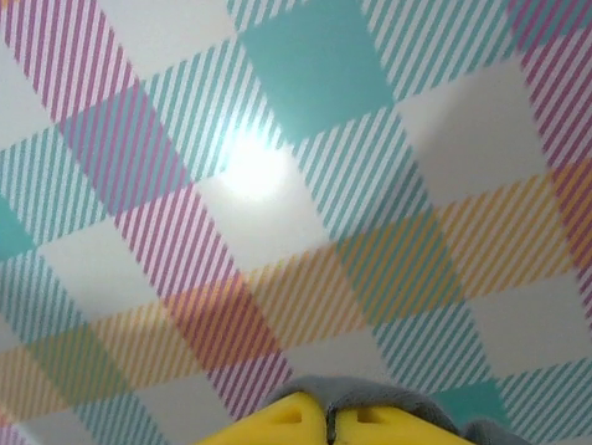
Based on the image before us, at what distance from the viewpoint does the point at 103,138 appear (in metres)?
0.407

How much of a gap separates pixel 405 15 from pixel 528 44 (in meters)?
0.085

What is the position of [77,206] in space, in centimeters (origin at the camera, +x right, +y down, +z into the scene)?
(-19.1, -1.3, 43.7)

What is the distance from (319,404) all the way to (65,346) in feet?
1.618

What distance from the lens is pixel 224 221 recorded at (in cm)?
41.5

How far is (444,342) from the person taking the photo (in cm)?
42.0

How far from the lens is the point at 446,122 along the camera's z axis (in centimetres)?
35.1

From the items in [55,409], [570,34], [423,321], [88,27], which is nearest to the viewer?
[570,34]

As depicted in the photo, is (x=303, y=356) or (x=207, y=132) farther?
(x=303, y=356)

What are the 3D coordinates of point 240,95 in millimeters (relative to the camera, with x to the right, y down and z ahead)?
(-41, -95, 372)

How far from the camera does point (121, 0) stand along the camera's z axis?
14.25 inches

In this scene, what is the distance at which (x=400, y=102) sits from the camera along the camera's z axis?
352 millimetres

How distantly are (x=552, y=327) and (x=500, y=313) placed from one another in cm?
4.5

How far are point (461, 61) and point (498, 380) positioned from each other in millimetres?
279

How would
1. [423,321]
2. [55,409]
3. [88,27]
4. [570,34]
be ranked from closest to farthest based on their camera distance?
1. [570,34]
2. [88,27]
3. [423,321]
4. [55,409]

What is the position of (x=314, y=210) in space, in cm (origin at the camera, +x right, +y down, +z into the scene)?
(1.6, -0.9, 39.7)

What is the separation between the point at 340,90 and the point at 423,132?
2.70 inches

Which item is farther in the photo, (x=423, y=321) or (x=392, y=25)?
(x=423, y=321)

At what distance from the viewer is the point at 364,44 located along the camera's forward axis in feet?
1.120

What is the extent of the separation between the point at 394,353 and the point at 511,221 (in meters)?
0.157

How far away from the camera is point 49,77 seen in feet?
1.296

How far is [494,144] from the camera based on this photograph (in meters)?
0.350
